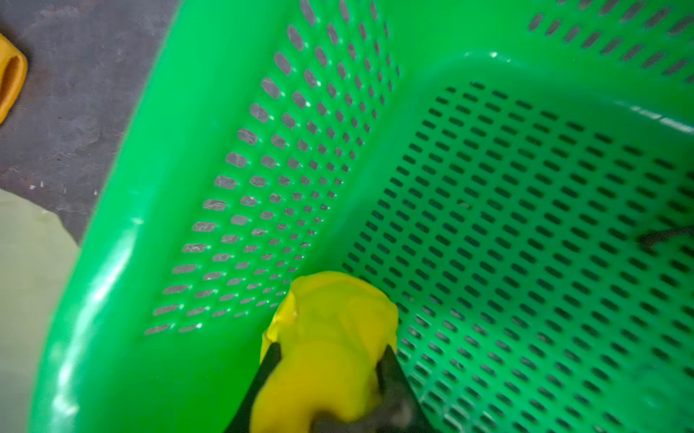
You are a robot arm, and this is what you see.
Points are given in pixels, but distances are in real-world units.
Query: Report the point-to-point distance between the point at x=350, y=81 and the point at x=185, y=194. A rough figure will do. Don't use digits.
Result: Seventy millimetres
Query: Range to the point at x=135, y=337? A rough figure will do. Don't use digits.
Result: Sixty-eight millimetres
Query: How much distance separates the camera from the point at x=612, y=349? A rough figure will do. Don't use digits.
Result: One hundred six millimetres
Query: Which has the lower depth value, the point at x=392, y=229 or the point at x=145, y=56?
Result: The point at x=392, y=229
